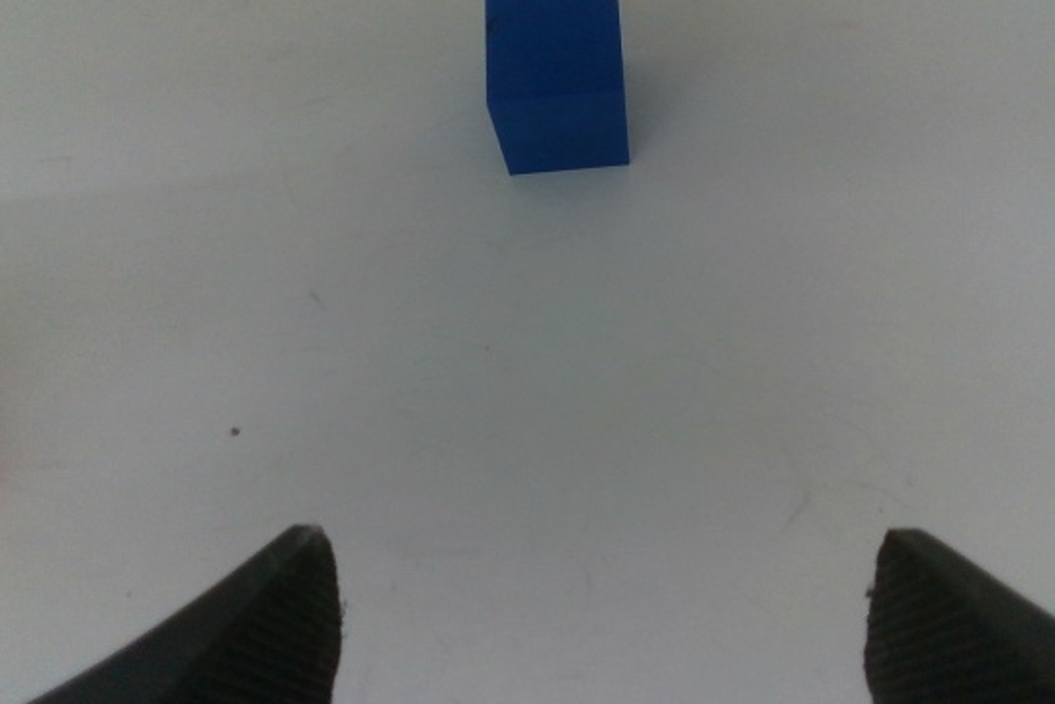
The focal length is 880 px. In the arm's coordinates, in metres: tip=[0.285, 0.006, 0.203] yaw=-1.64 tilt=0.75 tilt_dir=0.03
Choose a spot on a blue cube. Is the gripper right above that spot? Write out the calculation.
Blue cube: pixel (553, 38)
Going straight down, the gripper lands at: (633, 674)
Offset right in the image ≈ -0.019 m
Offset up in the image ≈ 0.215 m
Image right, in the arm's axes = (cos(yaw), sin(yaw)) = (cos(-1.64), sin(-1.64)) = (-0.069, -0.998)
Image up, in the arm's axes = (-sin(yaw), cos(yaw)) = (0.998, -0.069)
Move = offset right × image right + offset up × image up = -0.019 × (-0.069, -0.998) + 0.215 × (0.998, -0.069) = (0.216, 0.004) m
Target = tip + move = (0.285, 0.006) + (0.216, 0.004) = (0.501, 0.010) m
Length of the move = √(0.216² + 0.004²) = 0.216 m
Lined up (within 0.02 m)? 0.216 ≥ 0.02, so no
